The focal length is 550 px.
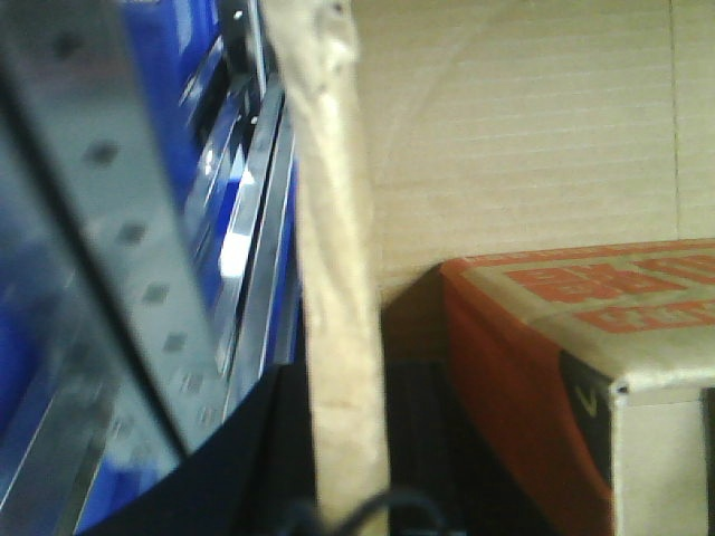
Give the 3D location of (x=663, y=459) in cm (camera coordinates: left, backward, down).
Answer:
(-13.9, -24.5, 9.4)

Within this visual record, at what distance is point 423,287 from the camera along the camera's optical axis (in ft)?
0.87

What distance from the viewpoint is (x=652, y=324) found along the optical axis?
0.491 ft

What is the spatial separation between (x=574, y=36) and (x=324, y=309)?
8.80 inches

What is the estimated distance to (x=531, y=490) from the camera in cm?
18.7

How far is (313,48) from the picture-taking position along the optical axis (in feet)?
0.21

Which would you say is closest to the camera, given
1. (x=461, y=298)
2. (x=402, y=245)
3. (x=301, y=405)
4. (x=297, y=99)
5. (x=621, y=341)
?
(x=297, y=99)

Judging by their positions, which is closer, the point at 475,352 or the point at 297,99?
the point at 297,99

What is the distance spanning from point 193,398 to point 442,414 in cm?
31.4

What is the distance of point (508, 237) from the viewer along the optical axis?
10.07 inches

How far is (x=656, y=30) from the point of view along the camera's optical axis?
25.4cm

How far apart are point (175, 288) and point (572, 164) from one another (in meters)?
0.21

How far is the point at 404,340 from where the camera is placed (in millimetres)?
273

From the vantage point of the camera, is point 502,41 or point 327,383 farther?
point 502,41

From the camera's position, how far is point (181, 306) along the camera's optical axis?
314 mm

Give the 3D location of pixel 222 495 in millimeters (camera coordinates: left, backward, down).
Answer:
(15, -69, 31)

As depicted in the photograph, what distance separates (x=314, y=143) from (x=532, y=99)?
0.21 m

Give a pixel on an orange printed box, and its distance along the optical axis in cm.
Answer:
[526,369], 16.9 cm
